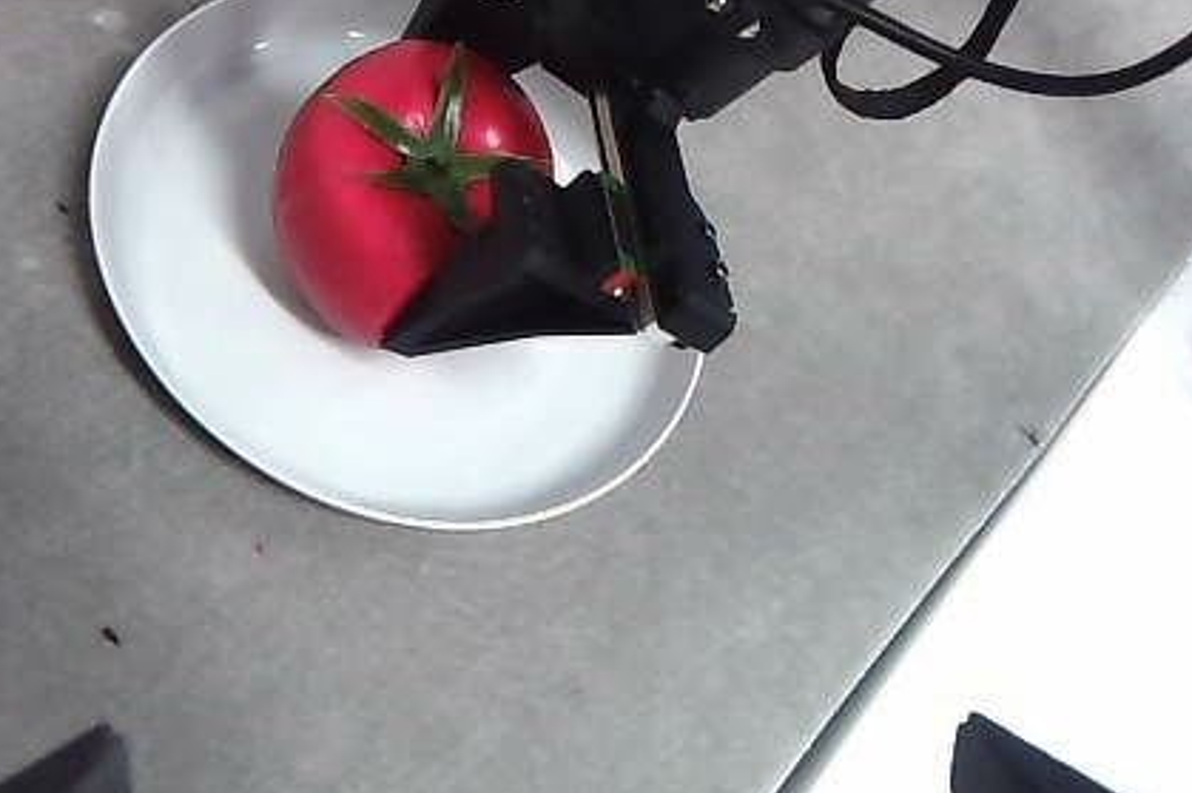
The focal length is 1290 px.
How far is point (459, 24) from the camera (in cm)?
34.9
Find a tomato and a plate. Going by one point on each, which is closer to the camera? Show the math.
Tomato: at (388, 160), depth ≈ 33.6 cm
Plate: at (502, 436), depth ≈ 37.9 cm
Compare the depths: 33.6 < 37.9
Closer to the camera: tomato
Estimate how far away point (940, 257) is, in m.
0.488
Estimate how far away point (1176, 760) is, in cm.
43.0
